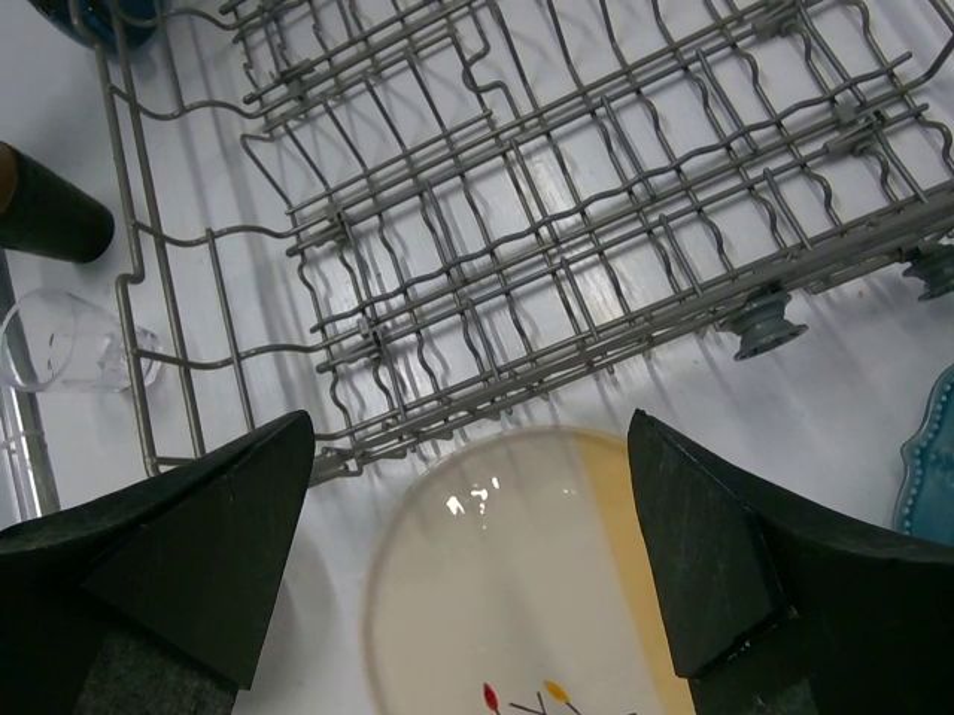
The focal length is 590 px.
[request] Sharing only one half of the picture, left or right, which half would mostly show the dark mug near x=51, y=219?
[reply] left
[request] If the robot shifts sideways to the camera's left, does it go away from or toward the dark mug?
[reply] toward
